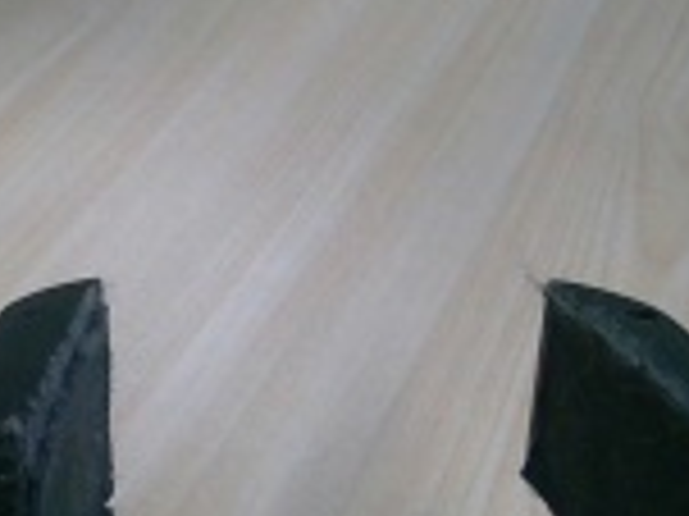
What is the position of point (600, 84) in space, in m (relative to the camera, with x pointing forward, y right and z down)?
(0.272, 0.066, -0.045)

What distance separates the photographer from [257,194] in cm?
23.1

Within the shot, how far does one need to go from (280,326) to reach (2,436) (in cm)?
13.4

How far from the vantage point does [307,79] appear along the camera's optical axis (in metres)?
0.262

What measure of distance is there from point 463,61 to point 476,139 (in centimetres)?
3.2

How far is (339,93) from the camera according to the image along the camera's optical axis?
25.9 centimetres

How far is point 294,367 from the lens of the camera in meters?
0.199

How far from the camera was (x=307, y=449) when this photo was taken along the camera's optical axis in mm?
186

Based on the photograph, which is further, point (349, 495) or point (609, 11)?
point (609, 11)

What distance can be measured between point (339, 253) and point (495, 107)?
0.221ft

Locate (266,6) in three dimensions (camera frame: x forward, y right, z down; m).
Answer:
(0.283, -0.023, -0.071)

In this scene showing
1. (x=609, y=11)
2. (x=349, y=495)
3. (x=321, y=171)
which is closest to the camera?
(x=349, y=495)

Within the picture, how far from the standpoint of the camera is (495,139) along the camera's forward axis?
25.3 centimetres

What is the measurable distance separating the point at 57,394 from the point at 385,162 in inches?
6.63

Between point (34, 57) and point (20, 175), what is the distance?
0.151 feet

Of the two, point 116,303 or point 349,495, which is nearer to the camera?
point 349,495

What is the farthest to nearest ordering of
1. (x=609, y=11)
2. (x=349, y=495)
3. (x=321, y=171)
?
(x=609, y=11) → (x=321, y=171) → (x=349, y=495)

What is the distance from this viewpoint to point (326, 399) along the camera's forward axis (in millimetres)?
194

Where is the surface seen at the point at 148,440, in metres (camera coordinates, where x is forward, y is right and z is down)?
(0.183, -0.037, 0.035)

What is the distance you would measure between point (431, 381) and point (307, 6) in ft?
0.427

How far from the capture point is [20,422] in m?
0.074

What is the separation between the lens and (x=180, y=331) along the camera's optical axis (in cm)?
20.2

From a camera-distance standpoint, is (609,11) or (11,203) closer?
(11,203)
